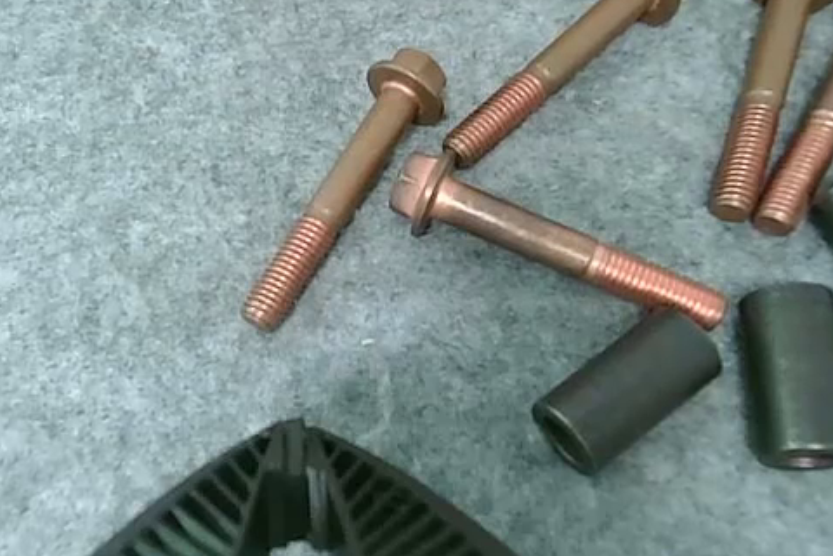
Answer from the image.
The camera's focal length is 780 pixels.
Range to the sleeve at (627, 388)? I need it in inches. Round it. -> It's 6 inches away.
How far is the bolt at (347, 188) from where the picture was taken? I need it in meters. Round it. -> Close to 0.18 meters.
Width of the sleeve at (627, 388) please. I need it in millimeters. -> It measures about 17 millimeters.
